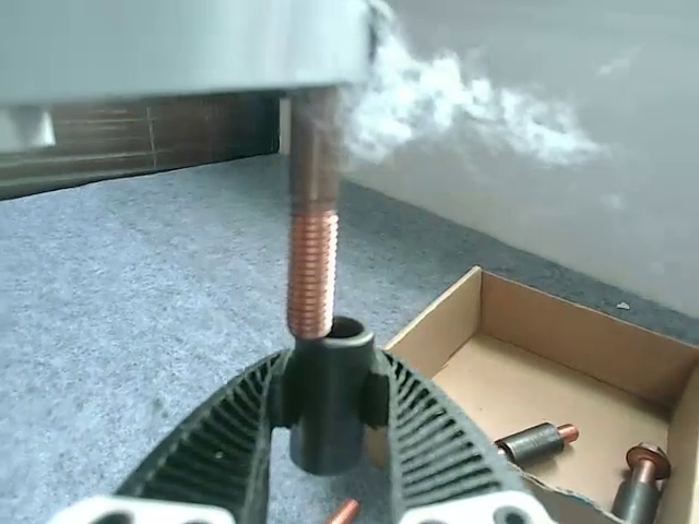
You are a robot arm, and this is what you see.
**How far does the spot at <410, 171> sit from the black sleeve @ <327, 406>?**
About 507 mm.

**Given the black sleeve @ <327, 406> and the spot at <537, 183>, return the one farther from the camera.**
The spot at <537, 183>.

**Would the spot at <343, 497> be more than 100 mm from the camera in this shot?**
Yes.

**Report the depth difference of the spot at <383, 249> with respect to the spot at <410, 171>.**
About -97 mm.

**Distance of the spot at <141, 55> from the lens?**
About 60 mm.

